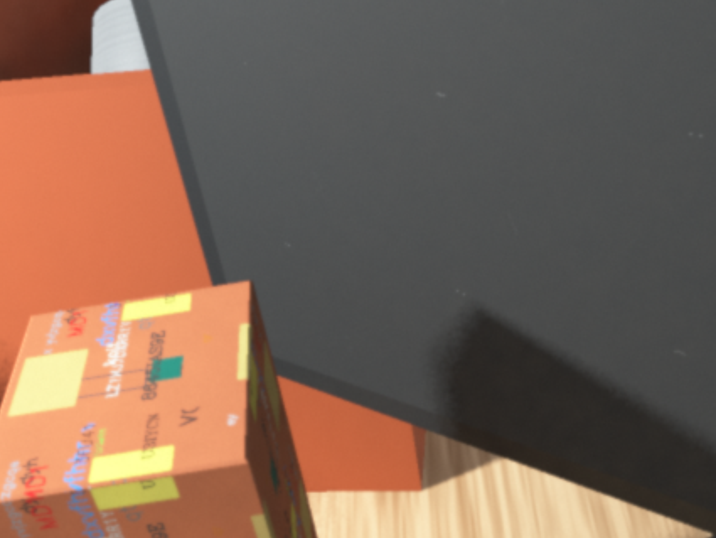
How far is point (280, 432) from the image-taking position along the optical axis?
277 millimetres

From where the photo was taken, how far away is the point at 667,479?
0.290 meters

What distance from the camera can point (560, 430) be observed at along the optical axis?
0.999ft

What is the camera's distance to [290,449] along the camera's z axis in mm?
295

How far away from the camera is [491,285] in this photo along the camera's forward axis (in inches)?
11.19

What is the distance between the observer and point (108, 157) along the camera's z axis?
364 millimetres

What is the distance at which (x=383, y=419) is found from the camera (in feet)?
1.419

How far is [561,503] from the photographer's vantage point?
1.450ft

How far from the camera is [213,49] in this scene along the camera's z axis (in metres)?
0.292
